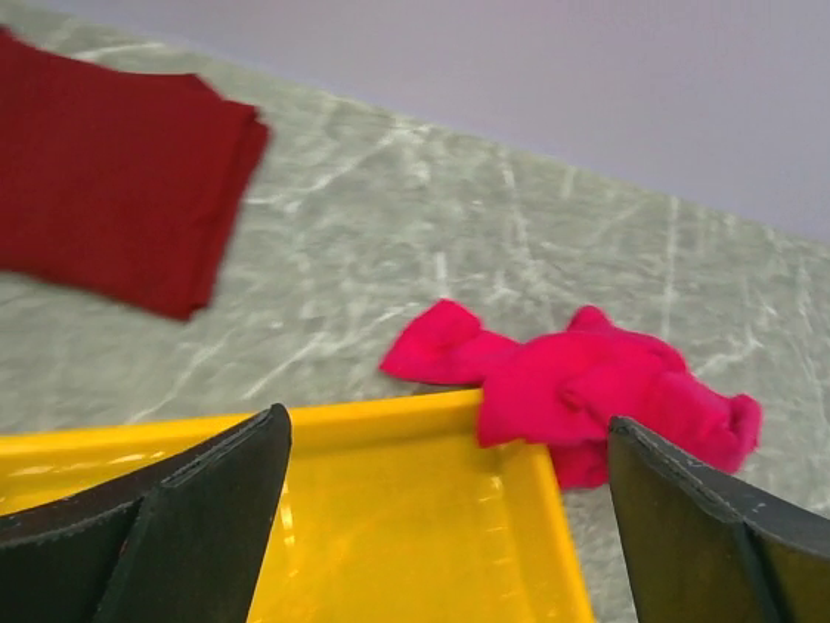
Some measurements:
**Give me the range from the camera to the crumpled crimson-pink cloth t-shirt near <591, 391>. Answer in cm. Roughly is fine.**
45

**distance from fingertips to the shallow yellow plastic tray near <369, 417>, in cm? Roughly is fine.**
25

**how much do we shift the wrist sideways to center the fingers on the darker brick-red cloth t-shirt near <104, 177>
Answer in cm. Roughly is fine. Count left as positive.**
+28

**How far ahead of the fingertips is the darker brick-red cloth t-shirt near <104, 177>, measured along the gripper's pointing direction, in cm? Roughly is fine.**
30

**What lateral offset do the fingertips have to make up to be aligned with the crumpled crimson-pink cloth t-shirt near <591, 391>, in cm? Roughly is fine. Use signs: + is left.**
-10

